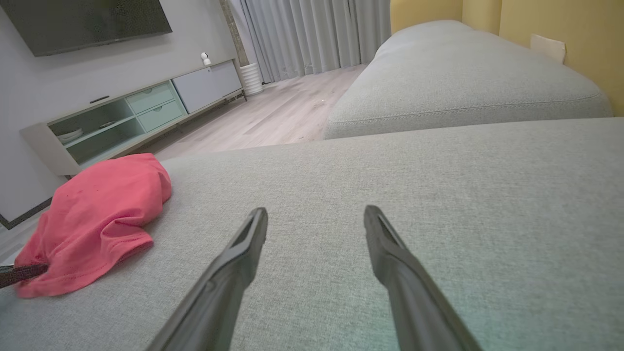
(1) If you stretched a string from the garment at pixel (97, 214) straight to the spot at pixel (206, 233), how long would it be? Give it in inches.
Solution: Roughly 5.0 inches.
(2) I'd like the distance from the camera to the low TV cabinet at pixel (136, 112). Give it in inches.
Solution: Roughly 72.1 inches.
(3) Along the viewing direction, how far away is the spot at pixel (326, 54)? Give it in inches.
Solution: Roughly 132.9 inches.
